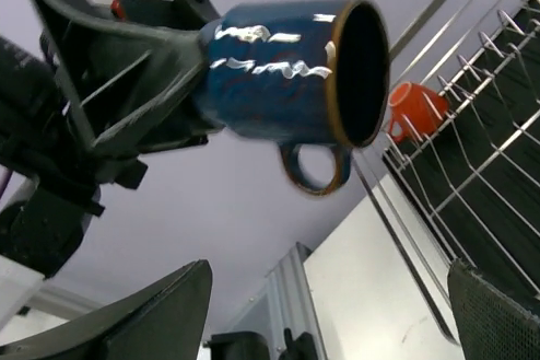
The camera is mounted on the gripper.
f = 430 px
**Question:** which way do i move the gripper sideways to line up with the blue mug?
**Answer:** left

**Question:** relative to the orange cup, is the blue mug left or right in the picture?
**Answer:** left

**Question:** Is the blue mug farther from the camera or closer to it than the orange cup?
**Answer:** closer

